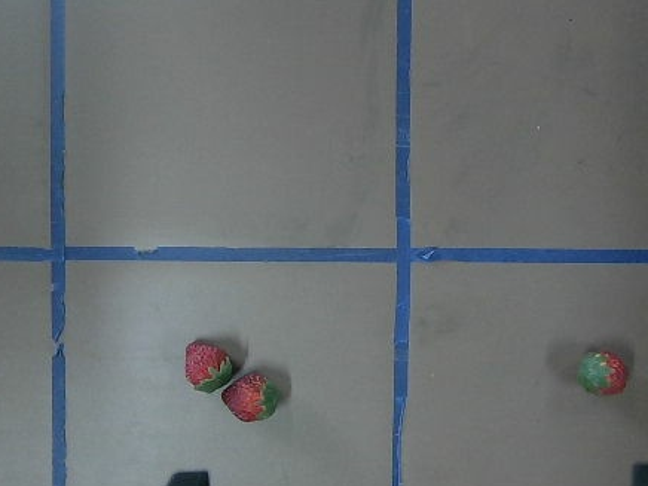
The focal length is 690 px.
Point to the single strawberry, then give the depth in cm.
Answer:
(602, 372), 45.2 cm

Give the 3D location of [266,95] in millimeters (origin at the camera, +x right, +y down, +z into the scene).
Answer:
(-40, -103, 484)

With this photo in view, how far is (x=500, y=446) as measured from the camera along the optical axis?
19.13 inches

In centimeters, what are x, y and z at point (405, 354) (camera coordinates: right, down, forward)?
(5.7, 7.9, 48.7)

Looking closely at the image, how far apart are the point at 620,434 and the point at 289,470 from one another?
9.33 inches

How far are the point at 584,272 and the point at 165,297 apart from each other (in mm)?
296

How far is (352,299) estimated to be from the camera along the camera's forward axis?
0.488 meters

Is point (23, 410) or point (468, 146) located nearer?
point (468, 146)

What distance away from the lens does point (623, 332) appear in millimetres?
476

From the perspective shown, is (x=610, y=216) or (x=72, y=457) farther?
(x=72, y=457)

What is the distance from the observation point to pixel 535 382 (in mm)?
482

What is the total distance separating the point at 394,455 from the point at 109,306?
0.228m

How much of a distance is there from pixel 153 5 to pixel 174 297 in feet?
0.672

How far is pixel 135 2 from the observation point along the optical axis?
1.596 feet

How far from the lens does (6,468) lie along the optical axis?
20.07 inches

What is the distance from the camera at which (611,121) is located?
46.8 cm

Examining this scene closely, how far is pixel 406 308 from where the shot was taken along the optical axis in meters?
0.485
